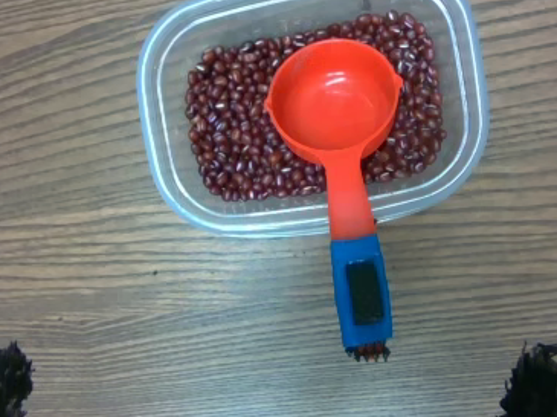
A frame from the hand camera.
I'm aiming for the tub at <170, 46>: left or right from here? left
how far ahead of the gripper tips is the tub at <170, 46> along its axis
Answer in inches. approximately 6.9in
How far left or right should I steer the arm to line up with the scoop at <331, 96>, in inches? right by 1.2in
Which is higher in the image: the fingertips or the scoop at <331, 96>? the scoop at <331, 96>
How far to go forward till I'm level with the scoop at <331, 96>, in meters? approximately 0.192m
